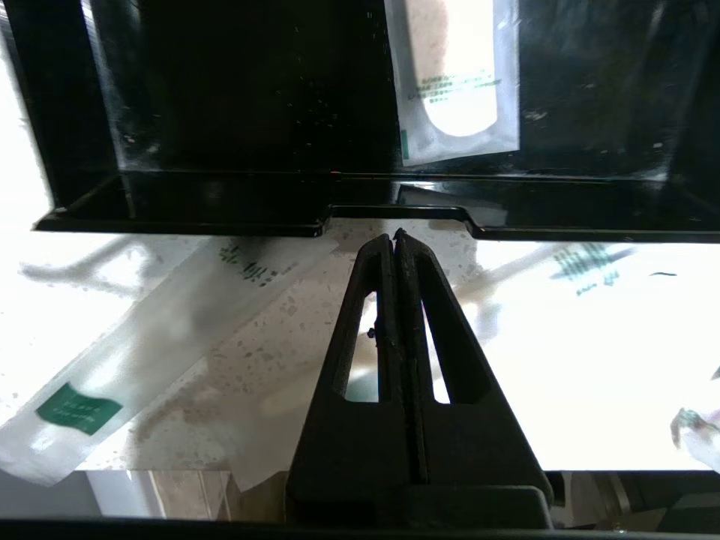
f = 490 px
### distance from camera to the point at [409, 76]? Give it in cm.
Close to 15.4 cm.

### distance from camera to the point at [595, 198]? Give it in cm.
Close to 15.7 cm.

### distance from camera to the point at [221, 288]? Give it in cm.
Close to 20.4 cm.

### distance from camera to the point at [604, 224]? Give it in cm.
Close to 14.1 cm.

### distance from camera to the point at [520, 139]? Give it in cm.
Close to 16.5 cm.

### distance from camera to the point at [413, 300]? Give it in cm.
Close to 10.8 cm.

